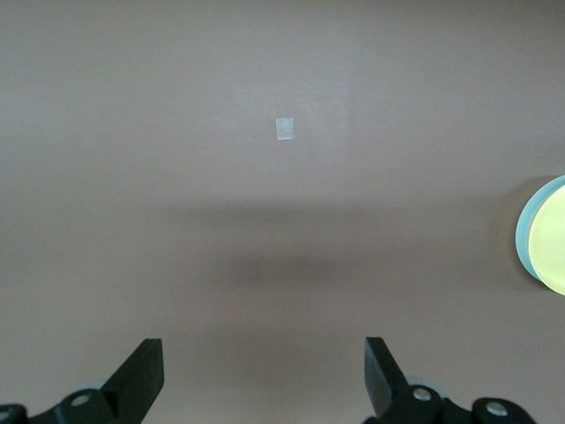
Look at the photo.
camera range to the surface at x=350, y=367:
56.2 cm
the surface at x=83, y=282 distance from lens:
54.3 cm
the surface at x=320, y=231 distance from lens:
52.1 cm
